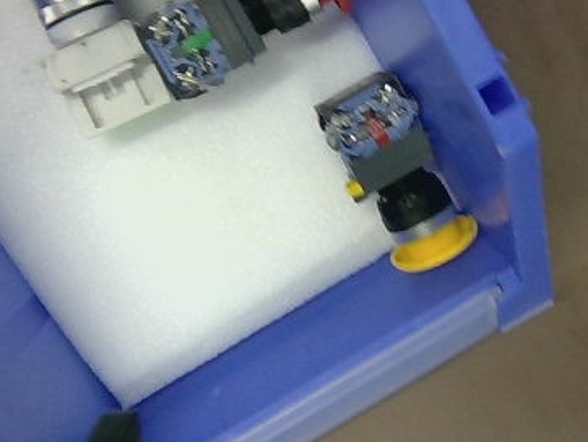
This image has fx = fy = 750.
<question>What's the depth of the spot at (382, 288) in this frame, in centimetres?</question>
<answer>33.1 cm</answer>
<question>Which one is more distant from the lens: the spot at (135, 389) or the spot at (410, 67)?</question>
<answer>the spot at (135, 389)</answer>
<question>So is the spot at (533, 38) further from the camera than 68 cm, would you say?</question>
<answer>no</answer>
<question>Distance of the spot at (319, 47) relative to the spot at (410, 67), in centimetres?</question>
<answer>6.8 cm</answer>
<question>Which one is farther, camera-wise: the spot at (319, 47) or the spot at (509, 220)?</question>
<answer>the spot at (319, 47)</answer>
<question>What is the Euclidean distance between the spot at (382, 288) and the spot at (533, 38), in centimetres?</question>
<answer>13.7 cm</answer>
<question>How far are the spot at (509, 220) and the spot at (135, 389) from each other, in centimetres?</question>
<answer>19.0 cm</answer>
